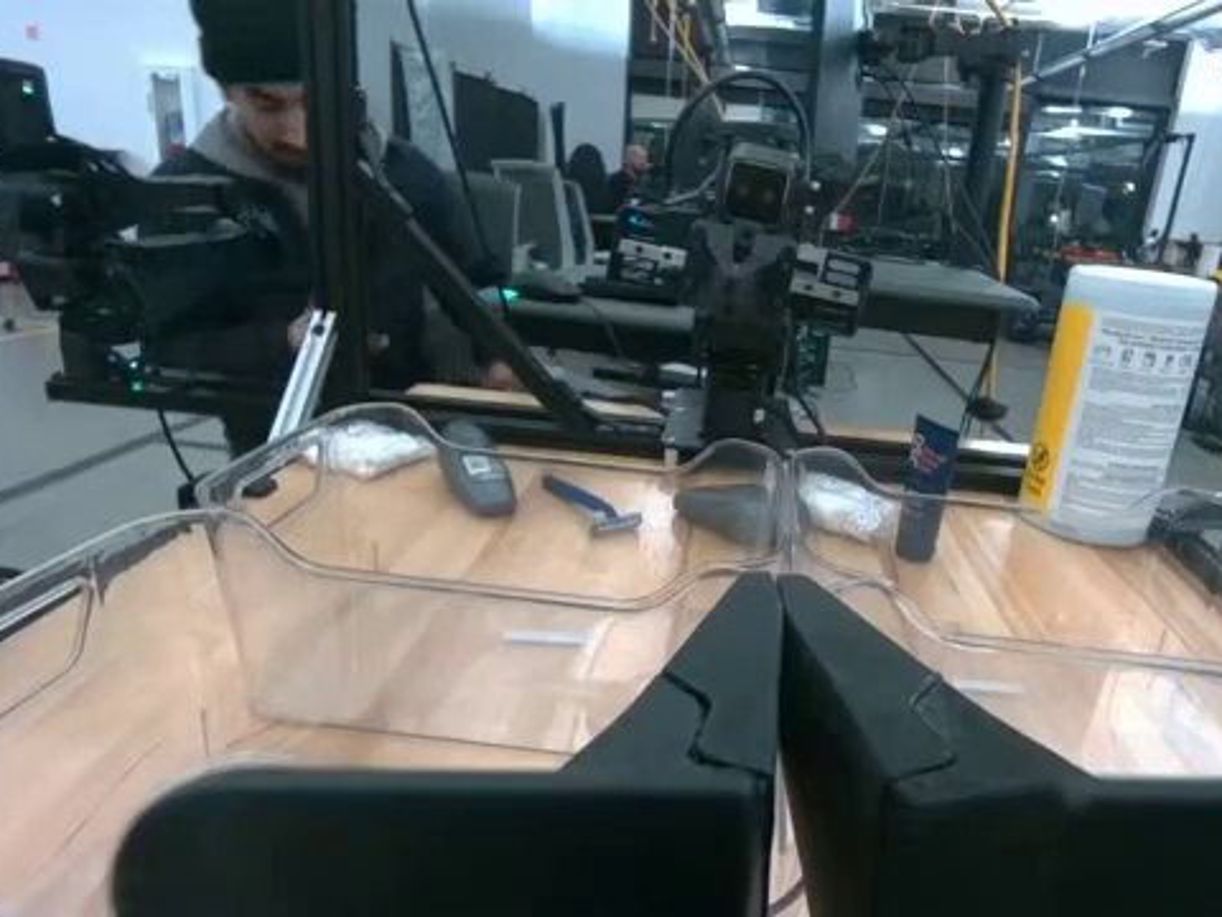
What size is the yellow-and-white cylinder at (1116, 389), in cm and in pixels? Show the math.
Actual size ~ 21.4 cm
Edges: (1079, 539), (1147, 270)
Apparent size = sqrt((1147 - 1079)**2 + (539 - 270)**2) = 277 px
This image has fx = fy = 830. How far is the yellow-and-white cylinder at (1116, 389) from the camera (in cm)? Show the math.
Depth = focal length * actual size / apparent size = 830 * 21.4 / 277 = 64.1 cm
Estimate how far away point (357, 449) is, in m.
0.676
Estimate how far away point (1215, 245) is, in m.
4.499
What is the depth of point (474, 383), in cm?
90.1
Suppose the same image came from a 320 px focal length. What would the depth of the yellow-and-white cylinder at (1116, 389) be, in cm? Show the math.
Depth = focal length * actual size / apparent size = 320 * 21.4 / 277 = 24.7 cm
